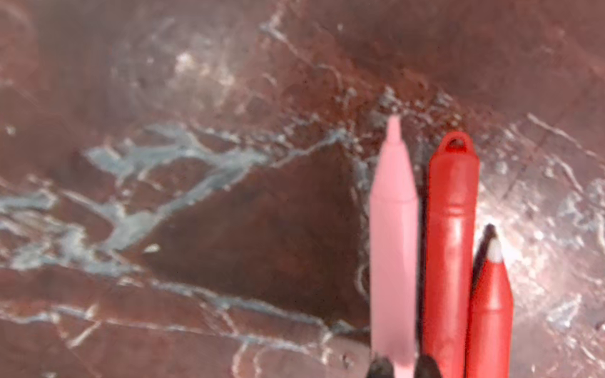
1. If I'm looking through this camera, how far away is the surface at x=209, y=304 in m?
0.108
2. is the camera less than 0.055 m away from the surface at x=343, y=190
nope
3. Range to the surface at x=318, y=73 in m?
0.081
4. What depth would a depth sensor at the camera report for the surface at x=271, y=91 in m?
0.084
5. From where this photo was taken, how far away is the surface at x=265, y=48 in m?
0.080
